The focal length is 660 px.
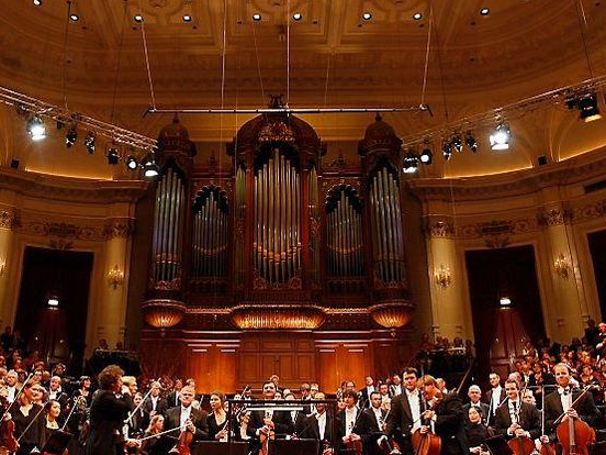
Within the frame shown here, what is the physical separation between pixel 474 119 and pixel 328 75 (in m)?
3.76

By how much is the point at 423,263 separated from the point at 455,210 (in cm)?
140

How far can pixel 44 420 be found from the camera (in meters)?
6.10

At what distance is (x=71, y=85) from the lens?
14208 millimetres

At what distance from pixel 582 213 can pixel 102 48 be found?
10.5m

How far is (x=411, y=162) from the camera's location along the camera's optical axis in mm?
11922

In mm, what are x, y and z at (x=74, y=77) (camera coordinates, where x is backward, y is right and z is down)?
(-14174, -5037, -3296)

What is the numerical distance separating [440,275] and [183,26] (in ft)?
23.9

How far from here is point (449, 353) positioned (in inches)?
443

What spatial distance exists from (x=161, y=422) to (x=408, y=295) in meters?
6.57

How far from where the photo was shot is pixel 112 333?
12784 mm

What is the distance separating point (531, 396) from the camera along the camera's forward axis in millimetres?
6946

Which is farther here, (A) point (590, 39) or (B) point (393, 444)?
(A) point (590, 39)

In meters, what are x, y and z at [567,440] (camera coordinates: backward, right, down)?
(-5.85, 2.28, 1.84)

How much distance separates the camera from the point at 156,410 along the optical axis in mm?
7108

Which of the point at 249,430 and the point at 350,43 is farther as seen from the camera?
the point at 350,43

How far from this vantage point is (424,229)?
45.2ft

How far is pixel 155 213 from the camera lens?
12583 mm

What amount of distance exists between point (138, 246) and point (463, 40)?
8085 millimetres

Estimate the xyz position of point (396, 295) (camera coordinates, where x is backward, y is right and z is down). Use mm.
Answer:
(-11803, 1660, 1195)

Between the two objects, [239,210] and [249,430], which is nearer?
[249,430]
